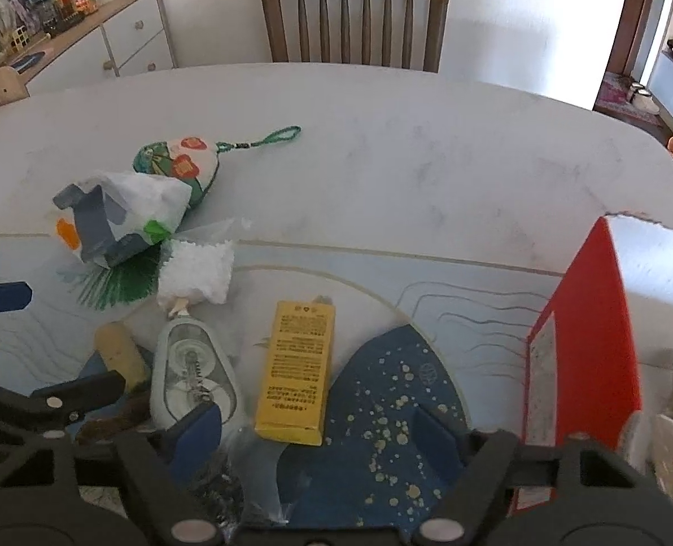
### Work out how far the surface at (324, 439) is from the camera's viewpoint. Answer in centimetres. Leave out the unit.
21.0

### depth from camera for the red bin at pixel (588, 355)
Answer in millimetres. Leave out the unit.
151

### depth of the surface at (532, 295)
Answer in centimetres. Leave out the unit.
26.4

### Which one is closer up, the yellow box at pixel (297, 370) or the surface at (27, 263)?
yellow box at pixel (297, 370)

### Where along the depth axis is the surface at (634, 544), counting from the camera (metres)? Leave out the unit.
0.041

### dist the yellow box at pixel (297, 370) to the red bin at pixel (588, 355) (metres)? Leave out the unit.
0.136

